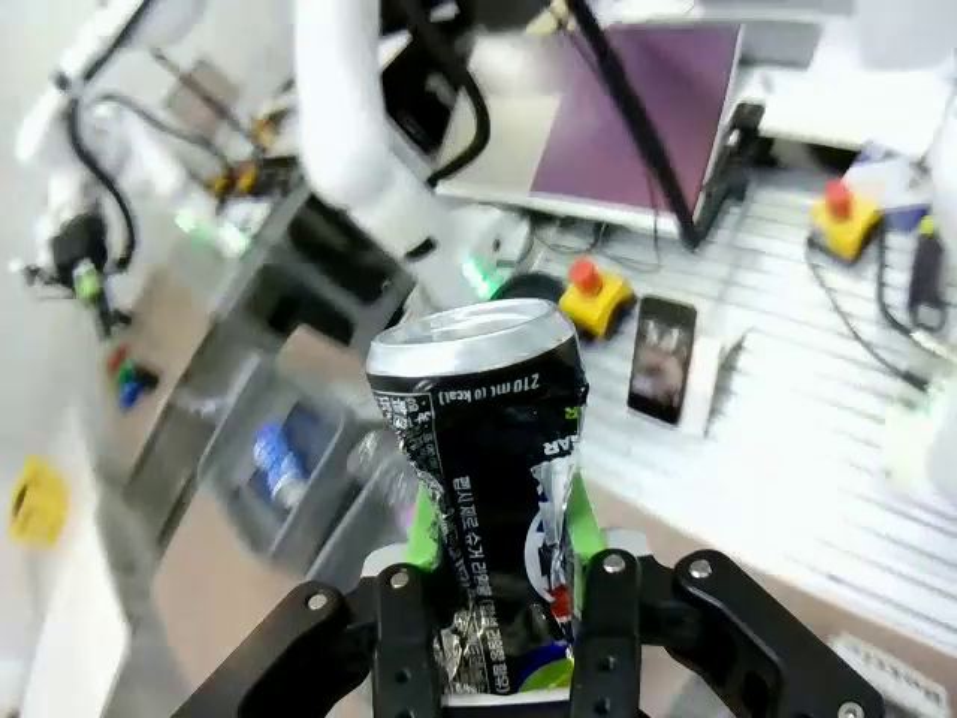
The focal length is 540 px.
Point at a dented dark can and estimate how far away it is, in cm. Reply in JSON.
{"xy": [480, 388], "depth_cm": 11.2}
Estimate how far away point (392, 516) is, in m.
0.579
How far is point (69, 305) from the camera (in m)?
2.316
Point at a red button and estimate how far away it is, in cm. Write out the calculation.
Position in the image: (583, 275)
Opposite edges: (573, 264), (598, 289)
Apparent size = √((598 − 573)² + (289 − 264)²) = 35 px
Real size ≈ 4.8 cm
Depth = focal length × real size / apparent size = 540 × 4.8 / 35 = 74.1 cm
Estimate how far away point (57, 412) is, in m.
2.392
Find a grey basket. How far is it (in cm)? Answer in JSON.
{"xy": [290, 539], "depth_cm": 60.4}
